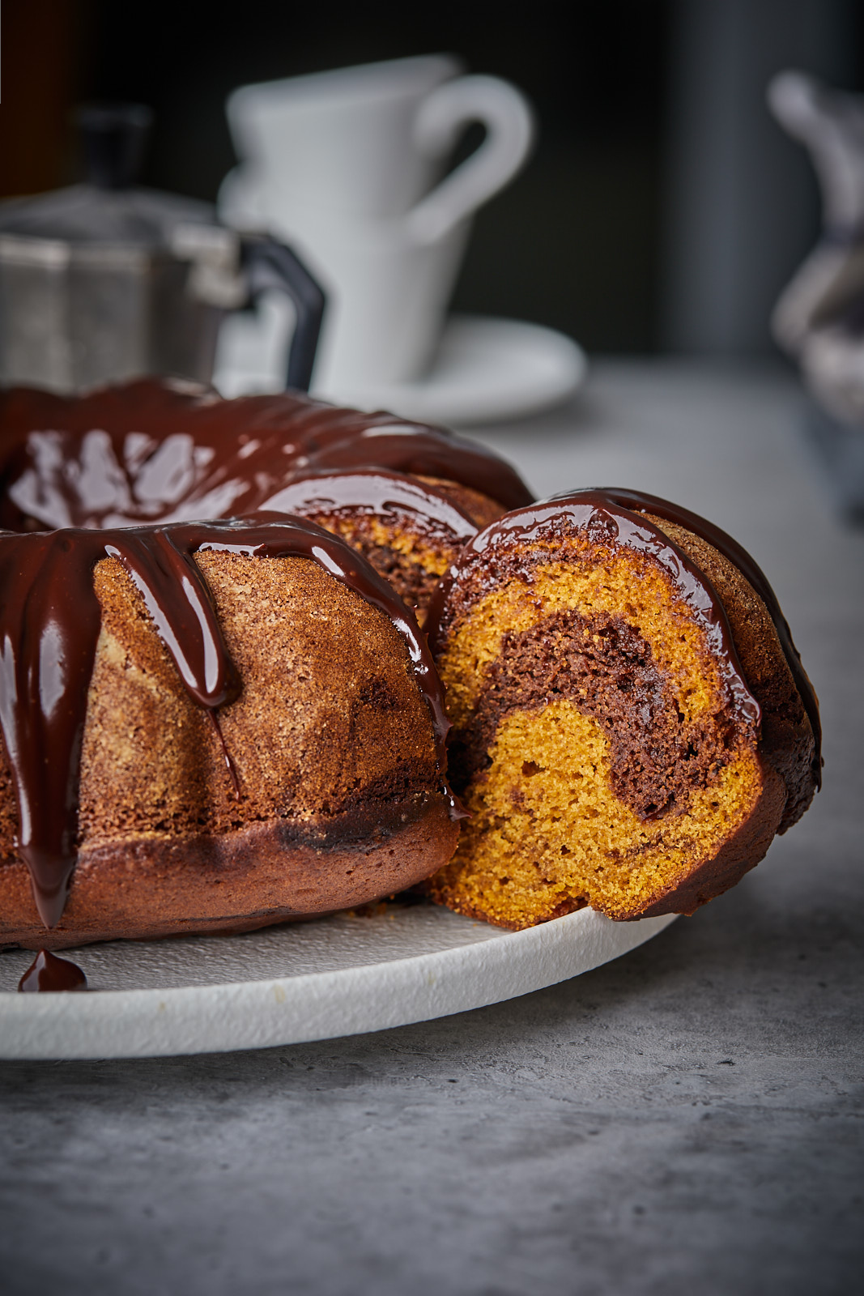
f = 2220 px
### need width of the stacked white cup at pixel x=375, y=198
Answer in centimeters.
11.4 cm

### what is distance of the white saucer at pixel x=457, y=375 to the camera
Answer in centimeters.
80.7 cm

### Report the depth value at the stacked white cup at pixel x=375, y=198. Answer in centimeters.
75.2 cm

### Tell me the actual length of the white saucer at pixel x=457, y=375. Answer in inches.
5.2 in

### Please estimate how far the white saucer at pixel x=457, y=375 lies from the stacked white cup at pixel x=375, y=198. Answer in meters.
0.082 m

